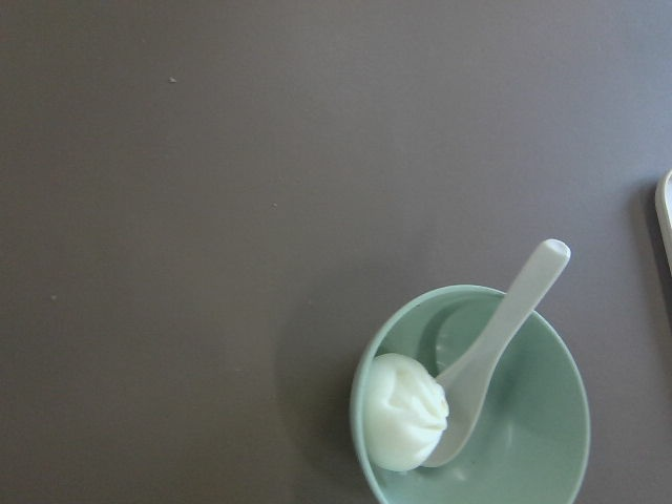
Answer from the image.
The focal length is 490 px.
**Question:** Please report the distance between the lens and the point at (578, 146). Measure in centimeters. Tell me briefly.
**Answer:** The camera is separated from the point at (578, 146) by 37.9 centimeters.

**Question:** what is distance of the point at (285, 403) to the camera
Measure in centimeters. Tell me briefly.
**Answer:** The point at (285, 403) sits 27.5 centimeters from the camera.

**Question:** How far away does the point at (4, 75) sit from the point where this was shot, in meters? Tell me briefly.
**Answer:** Measured from the camera, the point at (4, 75) is 0.268 meters away.

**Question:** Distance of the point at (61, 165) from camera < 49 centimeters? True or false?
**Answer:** True

